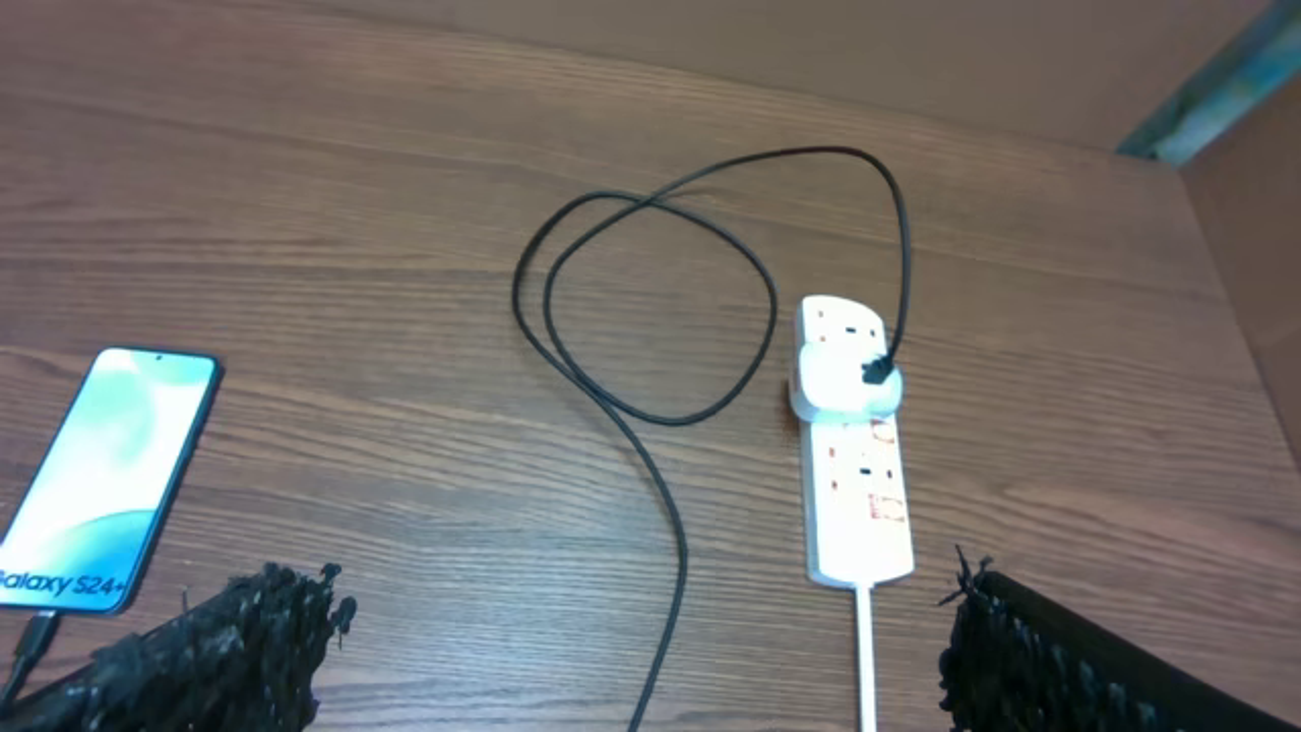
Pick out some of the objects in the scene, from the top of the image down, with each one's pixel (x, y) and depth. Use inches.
- white power strip: [856, 509], 16.5 in
- white power adapter: [856, 511], 16.5 in
- smartphone: [82, 537], 14.6 in

